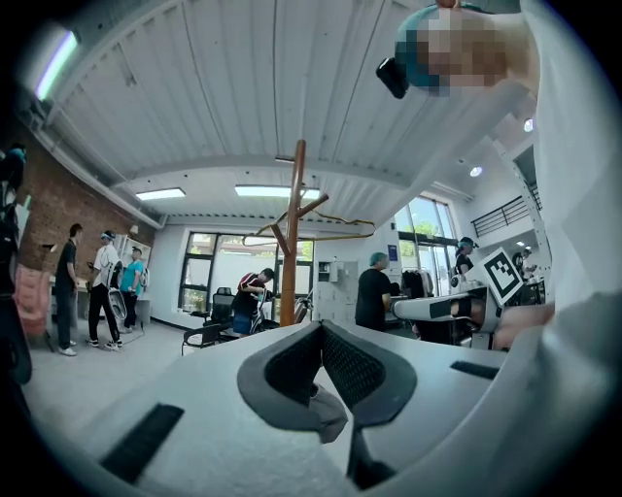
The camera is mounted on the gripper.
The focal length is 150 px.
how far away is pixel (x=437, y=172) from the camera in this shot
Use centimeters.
About 143cm.
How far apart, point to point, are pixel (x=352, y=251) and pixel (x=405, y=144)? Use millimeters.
About 2598mm.
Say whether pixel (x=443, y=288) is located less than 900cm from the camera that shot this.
Yes.
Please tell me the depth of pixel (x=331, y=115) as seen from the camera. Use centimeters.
About 120cm.
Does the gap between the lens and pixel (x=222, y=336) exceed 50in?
Yes.
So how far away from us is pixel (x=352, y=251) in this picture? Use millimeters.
About 3610mm.
